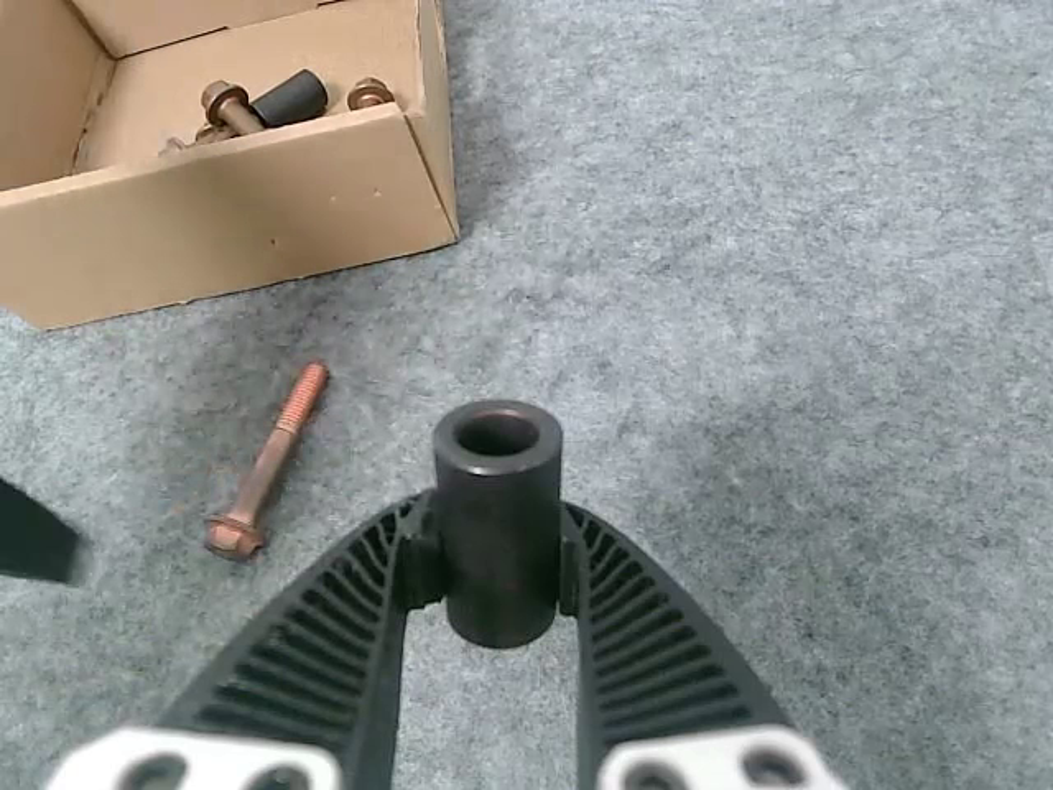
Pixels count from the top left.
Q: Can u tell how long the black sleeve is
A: The real-world length of the black sleeve comes to approximately 4.3 centimeters.
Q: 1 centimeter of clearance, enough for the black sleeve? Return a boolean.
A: False
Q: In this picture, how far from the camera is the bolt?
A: The distance from the camera to the bolt is 25.7 centimeters.
